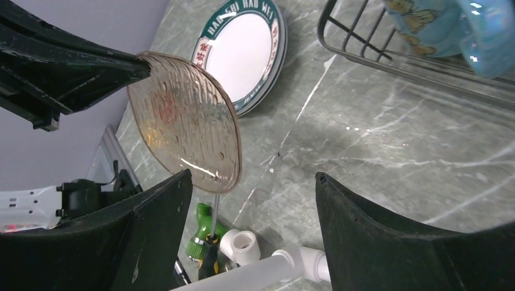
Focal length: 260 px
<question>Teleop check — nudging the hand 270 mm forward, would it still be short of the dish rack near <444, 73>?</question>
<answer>Nope.</answer>
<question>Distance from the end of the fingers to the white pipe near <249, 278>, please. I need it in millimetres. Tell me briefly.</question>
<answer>That's about 134 mm.</answer>
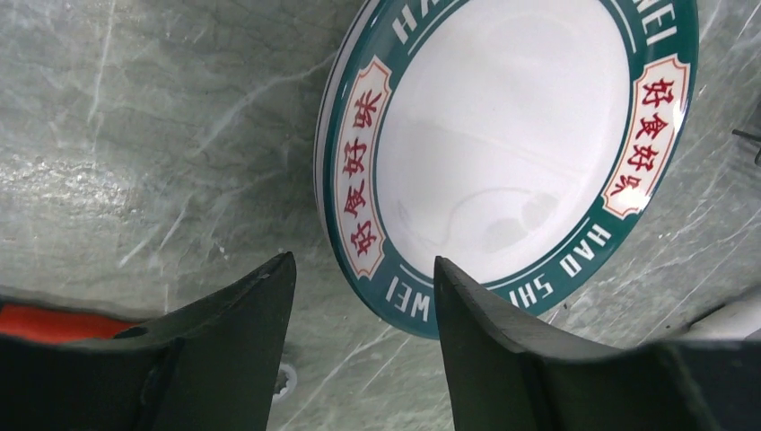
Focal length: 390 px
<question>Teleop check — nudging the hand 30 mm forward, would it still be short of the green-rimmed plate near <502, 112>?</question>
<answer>Yep.</answer>
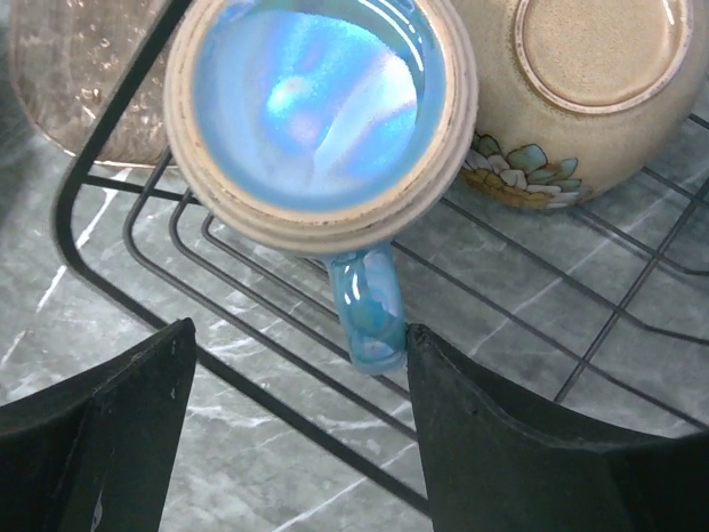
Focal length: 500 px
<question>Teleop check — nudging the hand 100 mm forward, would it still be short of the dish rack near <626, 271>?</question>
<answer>Nope.</answer>
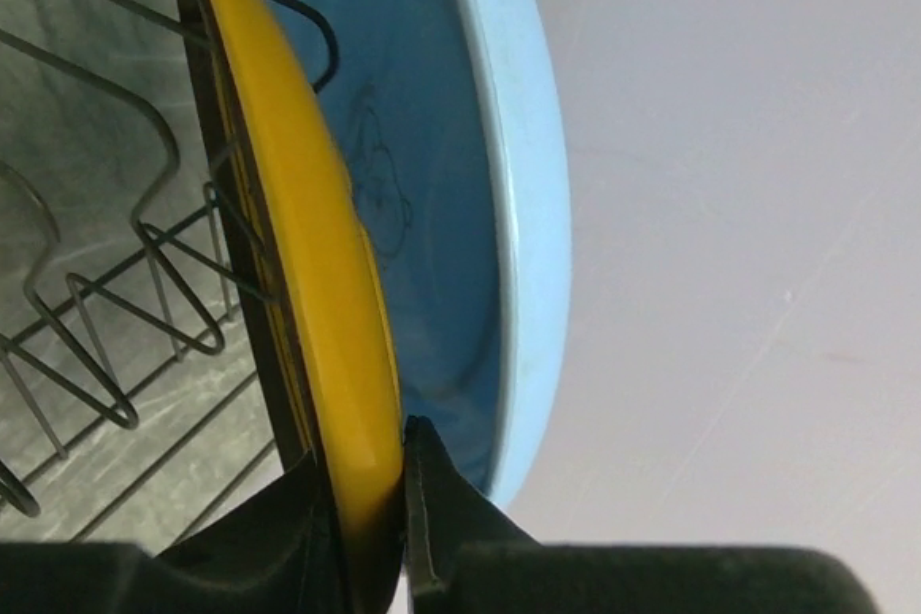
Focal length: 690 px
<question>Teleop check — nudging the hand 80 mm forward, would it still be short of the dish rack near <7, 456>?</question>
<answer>Nope.</answer>
